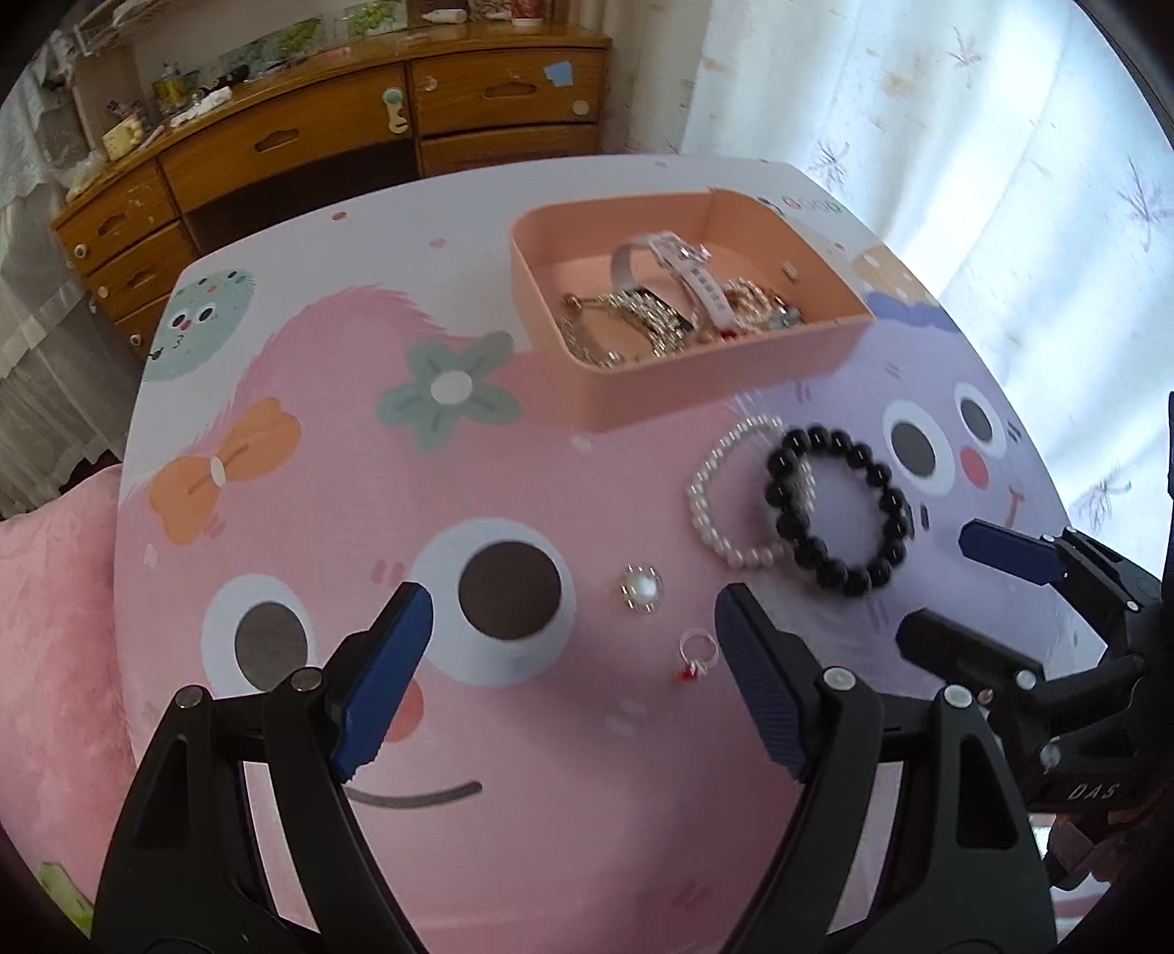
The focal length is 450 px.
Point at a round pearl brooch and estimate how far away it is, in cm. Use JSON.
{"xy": [640, 587], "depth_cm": 17.5}
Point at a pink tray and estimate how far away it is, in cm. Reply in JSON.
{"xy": [726, 370], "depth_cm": 20.1}
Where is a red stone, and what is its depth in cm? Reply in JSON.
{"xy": [695, 652], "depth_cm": 16.7}
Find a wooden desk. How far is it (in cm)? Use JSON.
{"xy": [330, 139], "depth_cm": 54.9}
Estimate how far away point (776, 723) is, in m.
0.071
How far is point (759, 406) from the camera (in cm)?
22.8
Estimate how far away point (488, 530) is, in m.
0.187
